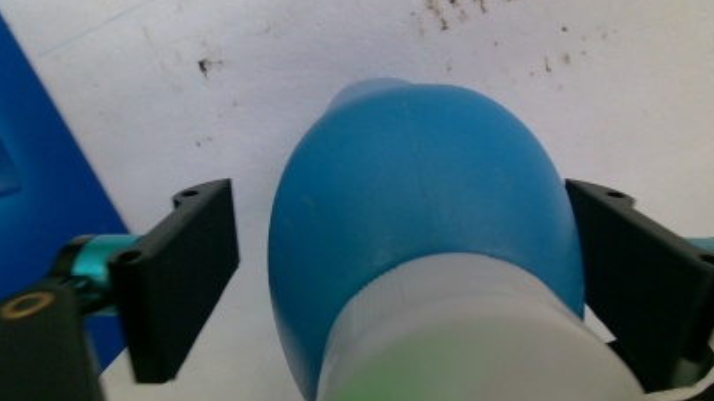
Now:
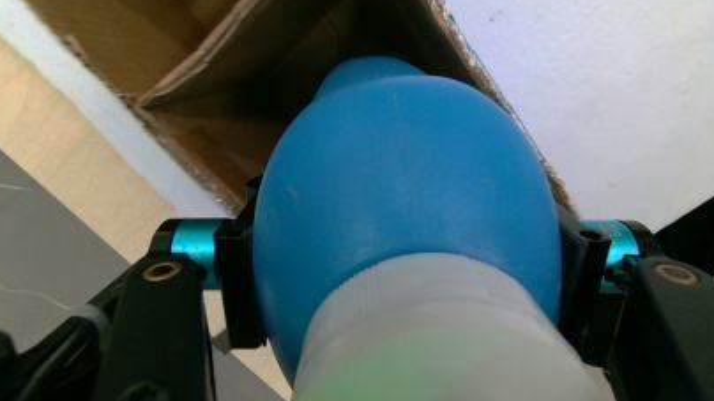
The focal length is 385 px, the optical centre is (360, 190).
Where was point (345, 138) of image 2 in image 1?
moved
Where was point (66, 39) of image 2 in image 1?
out of view
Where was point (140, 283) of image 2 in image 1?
on the gripper
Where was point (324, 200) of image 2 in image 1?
moved
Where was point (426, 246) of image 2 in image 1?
moved
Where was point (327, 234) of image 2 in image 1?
moved
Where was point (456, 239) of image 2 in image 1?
moved
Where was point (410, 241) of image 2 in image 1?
moved
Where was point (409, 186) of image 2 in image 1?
moved
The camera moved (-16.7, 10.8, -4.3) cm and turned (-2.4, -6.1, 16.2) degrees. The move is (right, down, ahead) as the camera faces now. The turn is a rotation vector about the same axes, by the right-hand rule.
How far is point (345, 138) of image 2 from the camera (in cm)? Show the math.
Same point in image 1: it moved, so can't triangulate
Depth by eye ≈ 7.5 cm
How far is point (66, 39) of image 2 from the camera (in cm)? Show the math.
Same point in image 1: out of view, so can't triangulate
Depth by eye ≈ 11.9 cm
